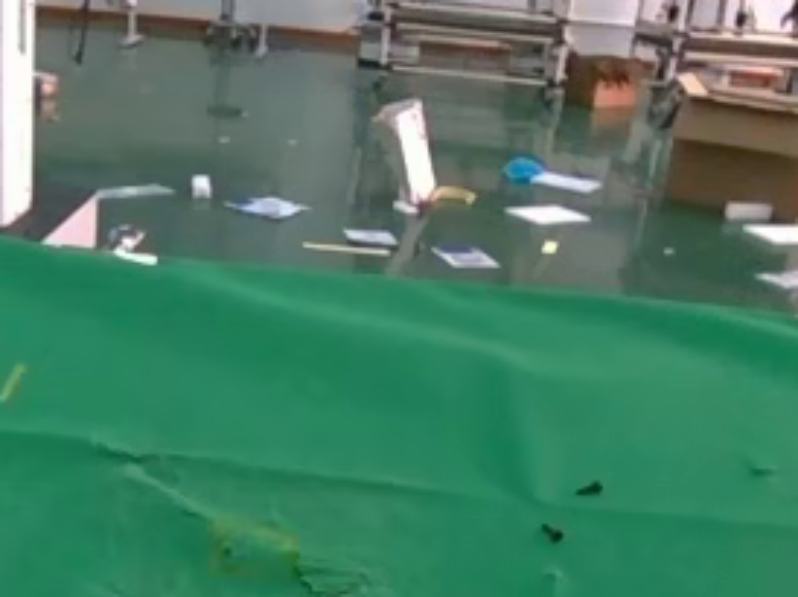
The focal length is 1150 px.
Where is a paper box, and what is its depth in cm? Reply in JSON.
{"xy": [598, 82], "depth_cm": 615.3}
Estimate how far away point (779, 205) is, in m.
4.114
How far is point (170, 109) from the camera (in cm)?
523.9
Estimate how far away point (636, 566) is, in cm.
48.8
